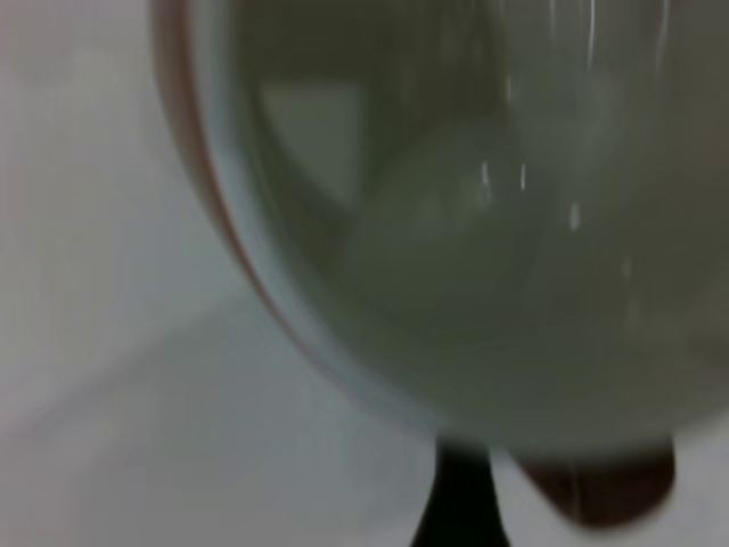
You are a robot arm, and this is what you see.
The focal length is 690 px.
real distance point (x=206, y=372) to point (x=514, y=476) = 10 centimetres
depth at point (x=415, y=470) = 19 centimetres
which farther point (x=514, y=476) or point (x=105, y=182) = point (x=514, y=476)
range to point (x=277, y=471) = 18 centimetres
